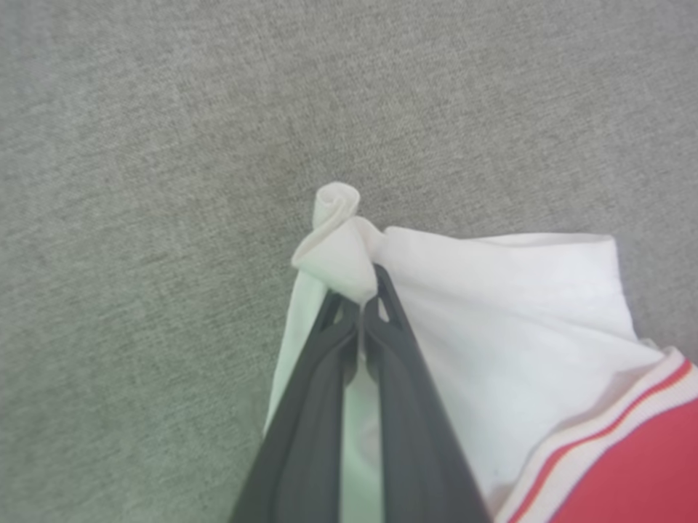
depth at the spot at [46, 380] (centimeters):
10.9
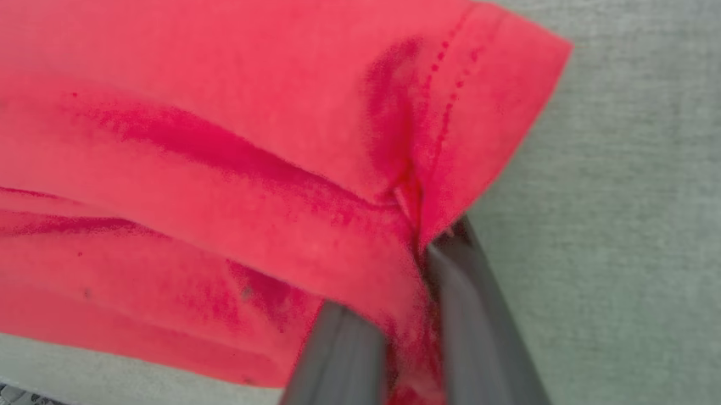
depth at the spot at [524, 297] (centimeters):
11.0
